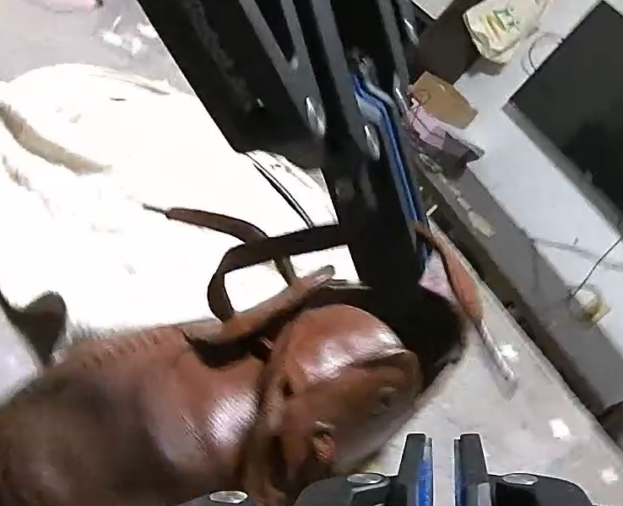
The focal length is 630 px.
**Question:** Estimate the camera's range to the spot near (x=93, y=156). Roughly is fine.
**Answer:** Maybe 0.35m.

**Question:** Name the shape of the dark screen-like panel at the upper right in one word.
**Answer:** Rectangular

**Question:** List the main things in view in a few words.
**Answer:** Brown leather bag, black robot grippers, white fabric, dark flat panel, cables

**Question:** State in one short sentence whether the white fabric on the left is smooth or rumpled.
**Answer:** The white fabric is rumpled.

